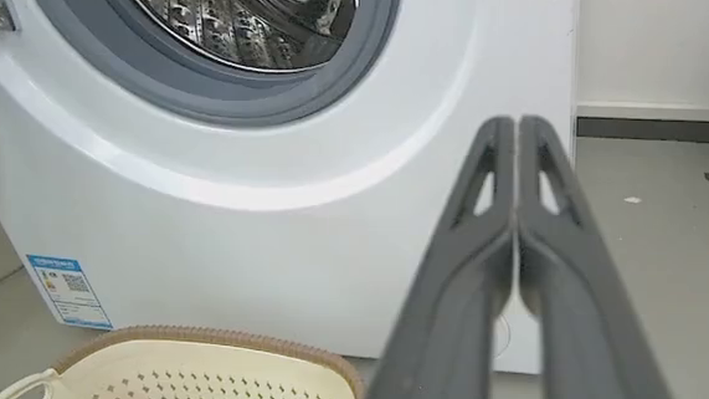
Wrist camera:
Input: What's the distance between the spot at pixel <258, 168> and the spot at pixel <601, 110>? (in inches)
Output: About 24.6 in apart.
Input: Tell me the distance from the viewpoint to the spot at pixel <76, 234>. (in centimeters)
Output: Estimated at 73.9 cm.
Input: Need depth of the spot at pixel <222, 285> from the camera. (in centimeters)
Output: It's roughly 71.4 cm from the lens.
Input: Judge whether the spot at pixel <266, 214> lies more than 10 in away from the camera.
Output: Yes
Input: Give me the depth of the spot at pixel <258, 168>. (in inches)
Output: It's about 24.3 in away.
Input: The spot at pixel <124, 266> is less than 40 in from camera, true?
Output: Yes
